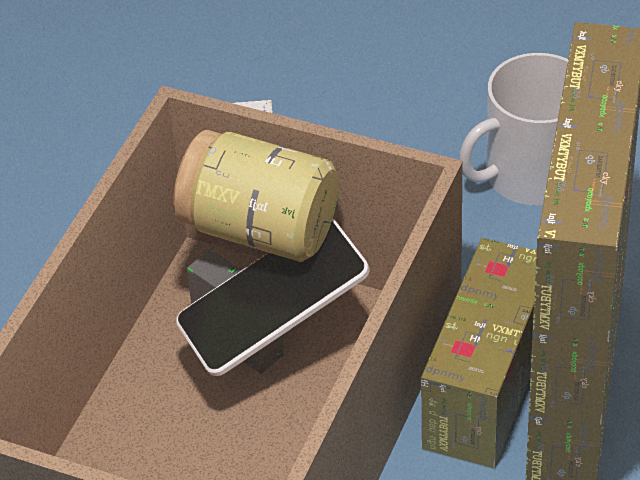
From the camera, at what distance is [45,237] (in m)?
1.83

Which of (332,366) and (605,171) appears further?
(332,366)

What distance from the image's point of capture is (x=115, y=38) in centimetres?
200.3

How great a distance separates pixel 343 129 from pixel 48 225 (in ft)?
0.93

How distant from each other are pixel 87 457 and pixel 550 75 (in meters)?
0.53

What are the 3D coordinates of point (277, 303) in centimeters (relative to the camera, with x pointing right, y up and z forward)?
(-3.3, -5.0, 164.0)

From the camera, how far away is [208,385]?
170.1 cm

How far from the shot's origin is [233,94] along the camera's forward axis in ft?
6.37

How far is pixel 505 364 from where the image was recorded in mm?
1589

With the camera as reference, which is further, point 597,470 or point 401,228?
point 401,228

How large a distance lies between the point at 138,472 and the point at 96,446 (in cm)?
4.4

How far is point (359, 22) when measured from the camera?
6.573 feet

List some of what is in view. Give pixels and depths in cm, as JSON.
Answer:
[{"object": "jar", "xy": [256, 194], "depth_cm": 159.8}, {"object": "box", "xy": [481, 357], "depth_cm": 159.5}]

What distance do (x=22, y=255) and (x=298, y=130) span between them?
0.994 feet

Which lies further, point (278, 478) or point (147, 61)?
point (147, 61)

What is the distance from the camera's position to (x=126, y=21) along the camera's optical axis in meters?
2.02

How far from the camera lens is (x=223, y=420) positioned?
1676 millimetres

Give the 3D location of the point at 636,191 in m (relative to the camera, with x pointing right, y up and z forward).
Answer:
(0.279, 0.043, 1.834)
